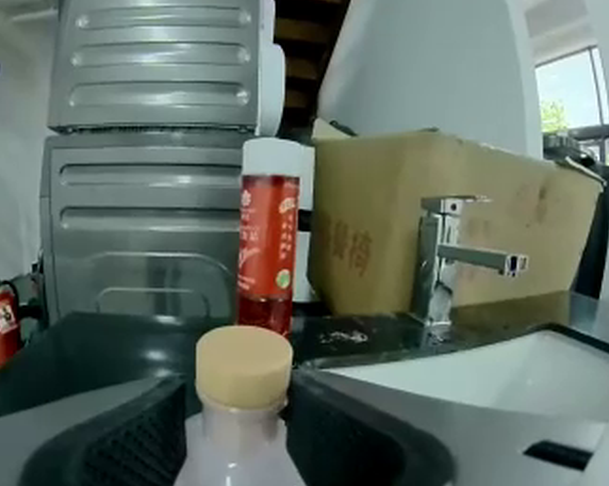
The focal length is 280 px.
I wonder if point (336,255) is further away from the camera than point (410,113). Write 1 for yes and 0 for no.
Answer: 0
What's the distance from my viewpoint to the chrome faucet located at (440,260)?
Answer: about 378 mm
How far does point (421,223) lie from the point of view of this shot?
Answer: about 407 mm
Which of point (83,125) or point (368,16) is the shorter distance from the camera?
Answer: point (83,125)
